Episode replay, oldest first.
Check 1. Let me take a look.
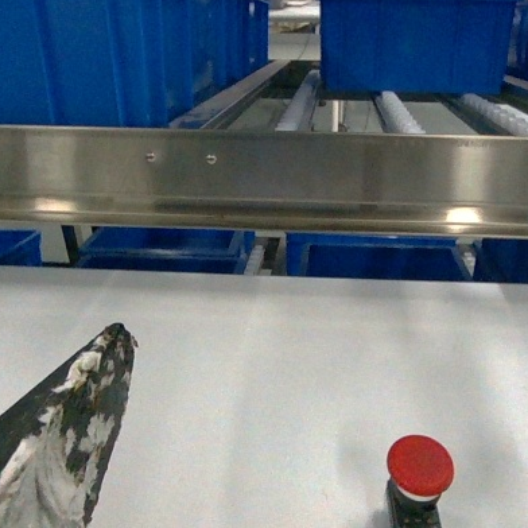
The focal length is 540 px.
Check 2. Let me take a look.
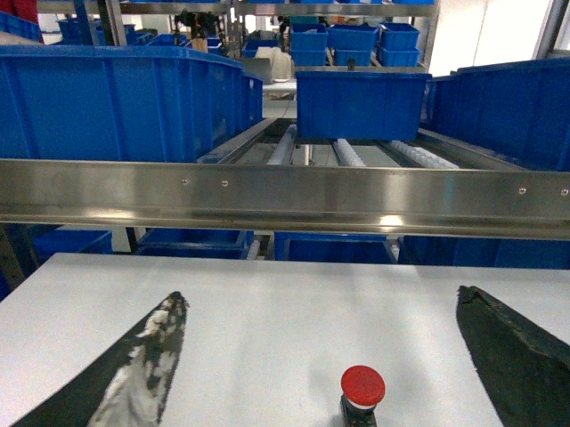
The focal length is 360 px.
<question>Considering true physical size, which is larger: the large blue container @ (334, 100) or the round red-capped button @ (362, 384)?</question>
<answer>The large blue container.</answer>
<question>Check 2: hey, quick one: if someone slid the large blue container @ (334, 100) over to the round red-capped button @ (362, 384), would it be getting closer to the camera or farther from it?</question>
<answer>Closer.</answer>
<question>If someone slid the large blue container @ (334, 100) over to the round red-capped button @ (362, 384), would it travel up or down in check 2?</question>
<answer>Down.</answer>
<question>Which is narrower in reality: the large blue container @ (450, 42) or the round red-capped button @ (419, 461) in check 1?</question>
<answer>The round red-capped button.</answer>
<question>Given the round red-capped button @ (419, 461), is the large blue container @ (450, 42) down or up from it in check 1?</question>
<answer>Up.</answer>
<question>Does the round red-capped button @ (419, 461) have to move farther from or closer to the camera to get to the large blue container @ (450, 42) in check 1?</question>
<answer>Farther.</answer>
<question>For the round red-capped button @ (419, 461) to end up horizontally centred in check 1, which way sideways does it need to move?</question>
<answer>Left.</answer>
